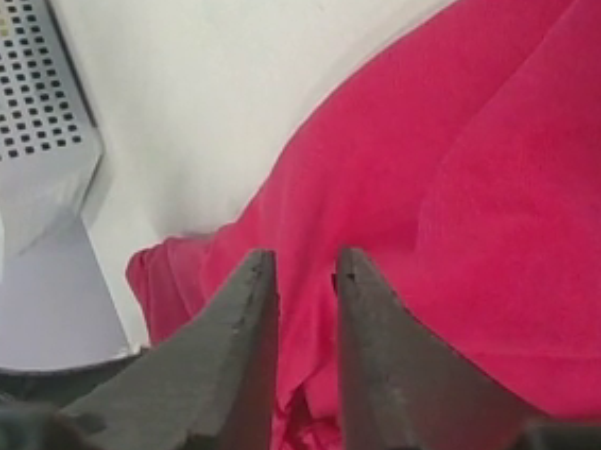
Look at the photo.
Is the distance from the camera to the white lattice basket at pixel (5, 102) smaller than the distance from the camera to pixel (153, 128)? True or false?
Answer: false
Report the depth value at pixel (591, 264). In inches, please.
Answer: approximately 8.3 in
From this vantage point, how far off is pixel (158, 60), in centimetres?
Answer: approximately 50.4 cm
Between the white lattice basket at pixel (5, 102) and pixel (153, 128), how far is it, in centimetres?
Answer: approximately 18.0 cm
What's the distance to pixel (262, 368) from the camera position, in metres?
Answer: approximately 0.101 m
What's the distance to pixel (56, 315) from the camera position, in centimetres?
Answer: approximately 99.0 cm
